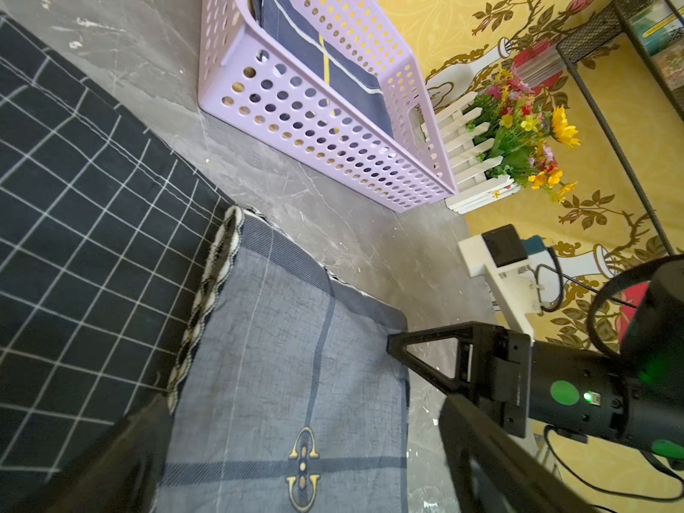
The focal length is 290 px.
Need the left-right offset of the basket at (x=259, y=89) wrt the fingertips. (in metres) A rough figure will do. Use a full sentence.
Answer:
Laterally, the basket lies away from the gripper tips by 0.03 m to the left.
How far is the grey plaid cloth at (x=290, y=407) from my fingertips, in metres? A rough figure will do. Use a full sentence.
Answer:
Measured at the fingertips, my distance to the grey plaid cloth is 0.10 m.
Compute the distance along the gripper's forward axis from the finger tips to the basket. (in metres) A rough figure will do. Use a full sentence.
Answer:
Depth-wise, along the approach, the basket lies in front of the fingers by 0.18 m.
